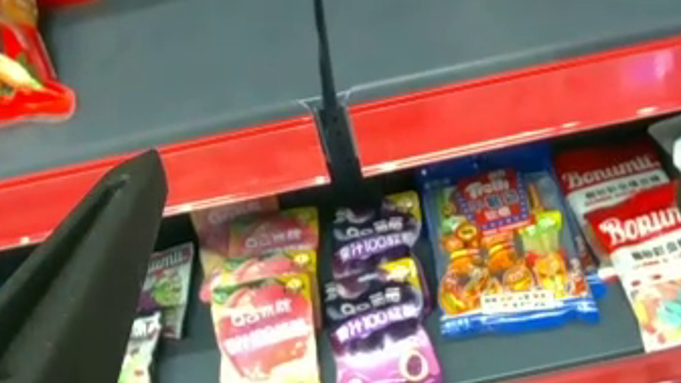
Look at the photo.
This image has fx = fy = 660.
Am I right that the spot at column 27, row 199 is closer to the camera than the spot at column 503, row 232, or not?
Yes.
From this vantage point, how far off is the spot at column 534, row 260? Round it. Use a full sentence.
The depth of the spot at column 534, row 260 is 0.69 m.
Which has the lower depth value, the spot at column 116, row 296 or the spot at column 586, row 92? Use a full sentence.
Between the spot at column 586, row 92 and the spot at column 116, row 296, the nearer to the camera turns out to be the spot at column 116, row 296.
